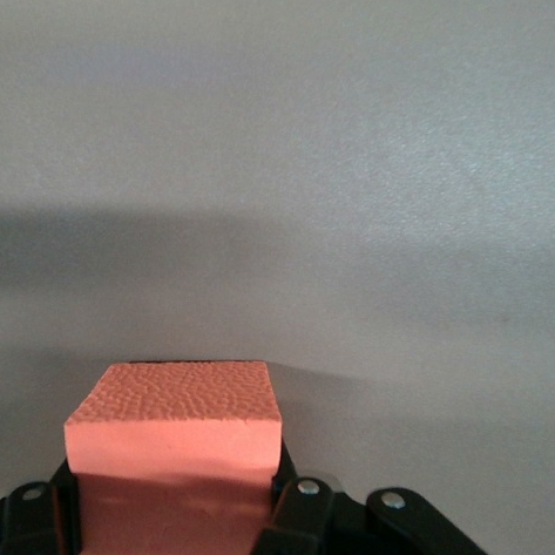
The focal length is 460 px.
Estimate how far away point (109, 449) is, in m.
0.117
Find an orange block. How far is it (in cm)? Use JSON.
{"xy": [171, 442], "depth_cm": 11.7}
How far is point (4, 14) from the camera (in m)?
0.167
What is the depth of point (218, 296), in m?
0.173
